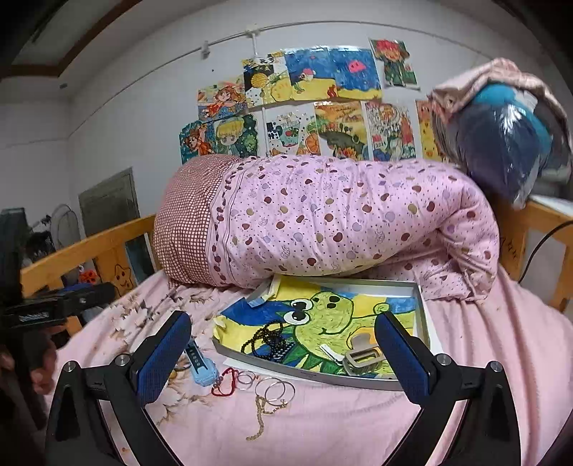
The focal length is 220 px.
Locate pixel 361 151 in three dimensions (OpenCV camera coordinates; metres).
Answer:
(0.417, -0.517, 1.023)

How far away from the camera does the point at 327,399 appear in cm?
24.3

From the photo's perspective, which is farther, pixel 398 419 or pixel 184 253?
pixel 184 253

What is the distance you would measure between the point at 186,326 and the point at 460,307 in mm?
467

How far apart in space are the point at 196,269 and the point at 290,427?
0.446 meters

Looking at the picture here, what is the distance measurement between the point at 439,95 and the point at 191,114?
1.277 m

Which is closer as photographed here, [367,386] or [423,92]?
[367,386]

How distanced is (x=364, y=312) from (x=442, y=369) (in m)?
0.369

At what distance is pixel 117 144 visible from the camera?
1198mm

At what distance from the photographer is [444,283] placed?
1.242 feet

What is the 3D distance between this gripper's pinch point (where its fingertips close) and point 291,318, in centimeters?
31.9

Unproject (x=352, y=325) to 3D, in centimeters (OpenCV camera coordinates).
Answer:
(13.0, 14.0, 37.7)

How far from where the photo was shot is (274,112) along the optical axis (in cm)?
101.5

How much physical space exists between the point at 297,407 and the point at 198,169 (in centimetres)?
69.0

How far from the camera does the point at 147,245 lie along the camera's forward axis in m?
1.457

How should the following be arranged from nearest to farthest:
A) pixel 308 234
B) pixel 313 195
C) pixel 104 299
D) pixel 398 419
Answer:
pixel 104 299
pixel 398 419
pixel 308 234
pixel 313 195

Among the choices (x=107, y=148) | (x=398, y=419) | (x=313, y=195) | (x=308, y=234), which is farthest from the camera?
(x=107, y=148)

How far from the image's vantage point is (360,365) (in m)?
0.254

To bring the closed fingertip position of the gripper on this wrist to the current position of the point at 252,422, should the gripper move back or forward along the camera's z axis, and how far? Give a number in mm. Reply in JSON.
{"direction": "forward", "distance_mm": 90}

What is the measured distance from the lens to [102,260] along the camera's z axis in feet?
1.549

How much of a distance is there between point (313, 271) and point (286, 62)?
1.173 metres

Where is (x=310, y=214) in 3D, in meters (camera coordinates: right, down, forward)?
(0.059, -0.076, 0.461)

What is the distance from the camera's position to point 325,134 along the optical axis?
1023mm

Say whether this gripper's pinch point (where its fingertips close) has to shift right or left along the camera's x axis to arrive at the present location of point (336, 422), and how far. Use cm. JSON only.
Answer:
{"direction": "right", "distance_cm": 6.6}

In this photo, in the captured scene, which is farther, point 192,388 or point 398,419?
point 192,388

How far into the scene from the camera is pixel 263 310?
46.9cm

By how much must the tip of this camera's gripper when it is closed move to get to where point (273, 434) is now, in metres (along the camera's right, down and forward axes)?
(-0.012, 0.190, 0.071)
